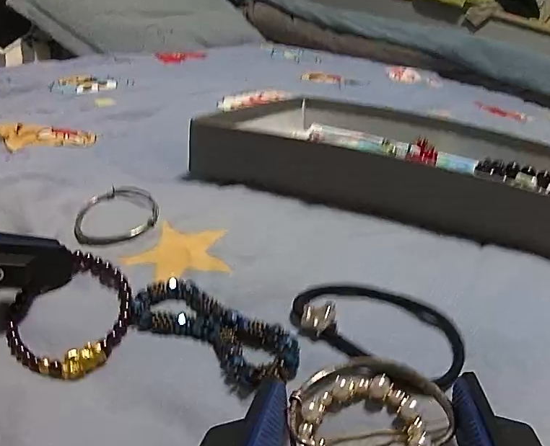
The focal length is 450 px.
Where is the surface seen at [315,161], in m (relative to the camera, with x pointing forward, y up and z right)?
(0.250, 0.035, 0.022)

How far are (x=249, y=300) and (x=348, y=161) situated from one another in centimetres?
10.7

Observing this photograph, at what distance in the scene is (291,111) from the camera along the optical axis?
425 millimetres

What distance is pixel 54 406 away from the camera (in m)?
0.13

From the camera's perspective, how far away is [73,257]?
19.0 centimetres

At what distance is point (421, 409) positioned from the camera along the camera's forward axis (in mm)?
118

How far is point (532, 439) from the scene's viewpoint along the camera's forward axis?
72mm

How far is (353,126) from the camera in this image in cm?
42.4

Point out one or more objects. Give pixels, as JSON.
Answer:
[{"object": "pearl bangle", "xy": [372, 439]}]

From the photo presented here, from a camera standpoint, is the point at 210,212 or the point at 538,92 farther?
the point at 538,92

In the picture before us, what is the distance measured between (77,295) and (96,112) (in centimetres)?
35.2

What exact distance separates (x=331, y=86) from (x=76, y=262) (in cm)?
62.3

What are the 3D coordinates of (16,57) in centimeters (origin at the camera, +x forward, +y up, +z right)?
(83.6, 38.5, -60.0)

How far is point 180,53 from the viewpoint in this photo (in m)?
0.87

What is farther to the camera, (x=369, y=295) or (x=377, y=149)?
(x=377, y=149)

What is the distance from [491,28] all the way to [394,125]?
2.12 meters

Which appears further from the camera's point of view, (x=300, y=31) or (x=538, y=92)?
(x=300, y=31)

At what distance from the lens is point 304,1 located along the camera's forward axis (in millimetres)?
1364
